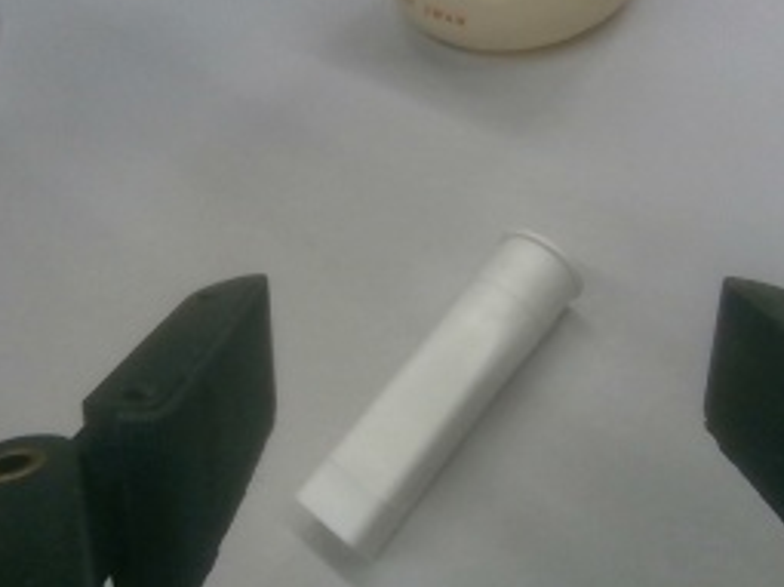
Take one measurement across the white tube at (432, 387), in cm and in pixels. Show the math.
True size ~ 2.1 cm
Edge pixels: (406, 367), (474, 420)
Apparent size = sqrt((474 - 406)**2 + (420 - 367)**2) = 86 px
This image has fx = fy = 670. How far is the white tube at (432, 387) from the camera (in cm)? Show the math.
Depth = focal length * true size / apparent size = 670 * 2.1 / 86 = 16.4 cm
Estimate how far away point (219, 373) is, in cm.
8.0
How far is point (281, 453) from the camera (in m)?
0.179
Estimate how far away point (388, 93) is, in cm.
25.4
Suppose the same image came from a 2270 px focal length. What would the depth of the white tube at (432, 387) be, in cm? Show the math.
Depth = focal length * true size / apparent size = 2270 * 2.1 / 86 = 55.4 cm
